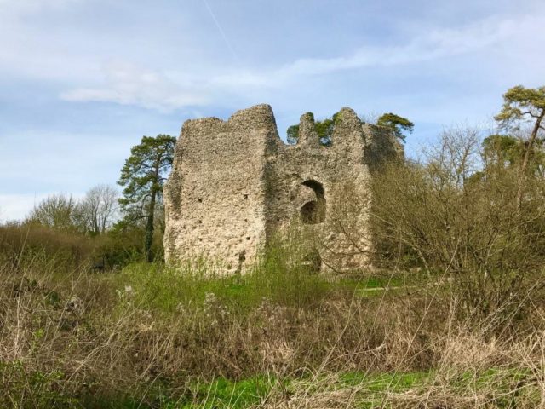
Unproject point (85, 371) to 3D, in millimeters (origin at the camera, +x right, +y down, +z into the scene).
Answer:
(-1616, 1447, 5191)

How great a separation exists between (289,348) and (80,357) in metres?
2.19

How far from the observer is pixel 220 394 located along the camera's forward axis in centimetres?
576

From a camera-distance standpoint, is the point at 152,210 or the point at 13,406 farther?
the point at 152,210

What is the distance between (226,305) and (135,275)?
1729 millimetres

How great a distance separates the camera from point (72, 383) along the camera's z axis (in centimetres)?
504

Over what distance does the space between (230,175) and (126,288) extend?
1042 cm

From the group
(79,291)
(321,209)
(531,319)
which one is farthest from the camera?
(321,209)

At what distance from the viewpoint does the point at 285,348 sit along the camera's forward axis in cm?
665

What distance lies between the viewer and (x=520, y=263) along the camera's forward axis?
8070mm

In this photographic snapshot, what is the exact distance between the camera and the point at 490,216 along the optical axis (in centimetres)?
827

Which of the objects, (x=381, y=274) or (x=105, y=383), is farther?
(x=381, y=274)

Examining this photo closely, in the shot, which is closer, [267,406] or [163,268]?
[267,406]

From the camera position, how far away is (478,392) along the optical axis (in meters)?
4.55

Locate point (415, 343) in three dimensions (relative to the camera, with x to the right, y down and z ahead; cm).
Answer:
(173, 168, 723)

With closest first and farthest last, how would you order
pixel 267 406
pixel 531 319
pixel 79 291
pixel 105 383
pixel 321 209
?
1. pixel 267 406
2. pixel 105 383
3. pixel 531 319
4. pixel 79 291
5. pixel 321 209

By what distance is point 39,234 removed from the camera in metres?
18.8

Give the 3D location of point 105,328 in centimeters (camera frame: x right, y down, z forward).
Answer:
(-181, 134, 651)

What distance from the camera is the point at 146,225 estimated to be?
28.1 m

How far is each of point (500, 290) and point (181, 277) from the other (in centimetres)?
519

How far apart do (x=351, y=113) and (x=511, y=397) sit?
14989mm

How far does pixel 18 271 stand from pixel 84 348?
3.54 metres

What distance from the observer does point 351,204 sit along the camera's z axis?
1477cm
